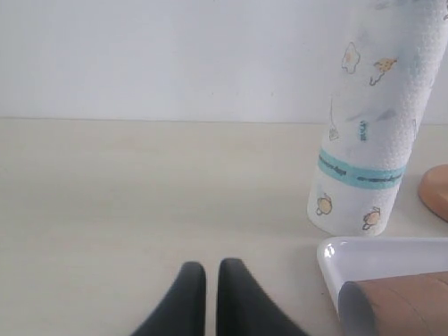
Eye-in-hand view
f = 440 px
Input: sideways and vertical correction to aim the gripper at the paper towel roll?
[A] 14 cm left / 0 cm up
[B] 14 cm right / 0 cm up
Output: B
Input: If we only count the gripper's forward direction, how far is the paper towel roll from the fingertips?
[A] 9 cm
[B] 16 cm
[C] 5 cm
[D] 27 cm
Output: D
